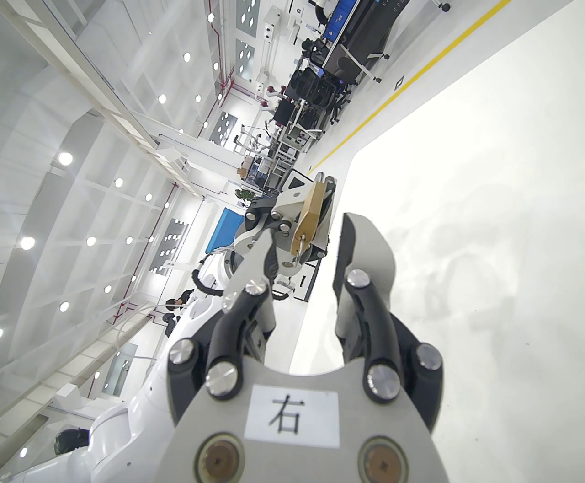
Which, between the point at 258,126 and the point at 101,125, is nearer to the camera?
the point at 101,125

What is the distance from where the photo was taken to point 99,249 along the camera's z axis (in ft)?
15.387

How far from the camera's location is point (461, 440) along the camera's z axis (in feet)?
0.546

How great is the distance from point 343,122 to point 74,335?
745.0cm

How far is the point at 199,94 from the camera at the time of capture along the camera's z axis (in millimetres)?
5731

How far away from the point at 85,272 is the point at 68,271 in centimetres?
48.2

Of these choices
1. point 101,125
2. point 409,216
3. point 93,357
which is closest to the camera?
point 409,216

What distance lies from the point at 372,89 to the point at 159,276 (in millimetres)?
6978

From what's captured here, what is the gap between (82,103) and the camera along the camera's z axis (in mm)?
2923

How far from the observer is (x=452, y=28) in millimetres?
1663

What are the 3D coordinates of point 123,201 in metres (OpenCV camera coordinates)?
(-4.066, -0.640, 4.907)

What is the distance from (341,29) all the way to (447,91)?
293.9cm

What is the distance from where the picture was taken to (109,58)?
2.935 m

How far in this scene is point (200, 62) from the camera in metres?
5.283

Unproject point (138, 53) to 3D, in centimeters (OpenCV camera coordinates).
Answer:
(-267.5, -295.5, 338.6)

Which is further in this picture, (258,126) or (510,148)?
(258,126)

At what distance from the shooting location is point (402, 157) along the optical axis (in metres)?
0.401

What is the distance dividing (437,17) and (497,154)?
9.278 ft

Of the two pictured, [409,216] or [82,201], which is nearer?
[409,216]

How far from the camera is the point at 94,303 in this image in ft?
16.702

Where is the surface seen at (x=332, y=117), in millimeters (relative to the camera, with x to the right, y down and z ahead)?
(715, -2209, 4284)

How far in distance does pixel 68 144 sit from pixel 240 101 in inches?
191.53

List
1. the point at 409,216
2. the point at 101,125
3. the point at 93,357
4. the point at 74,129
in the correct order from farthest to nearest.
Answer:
the point at 93,357 > the point at 101,125 > the point at 74,129 > the point at 409,216
